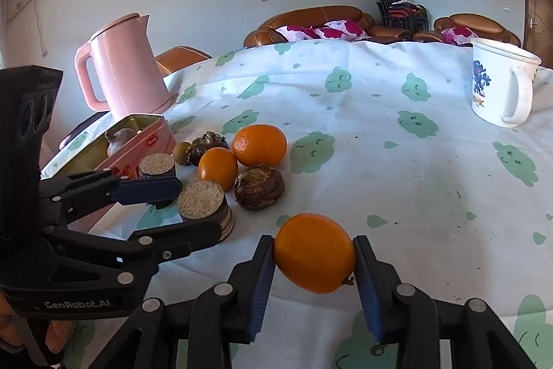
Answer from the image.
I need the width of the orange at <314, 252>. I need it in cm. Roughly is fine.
roughly 4cm

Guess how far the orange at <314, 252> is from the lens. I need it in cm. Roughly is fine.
10cm.

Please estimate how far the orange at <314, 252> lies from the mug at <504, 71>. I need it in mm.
About 274mm.

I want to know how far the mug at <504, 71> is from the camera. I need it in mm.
The depth is 191mm.

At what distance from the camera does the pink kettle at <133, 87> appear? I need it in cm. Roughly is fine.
About 36cm.

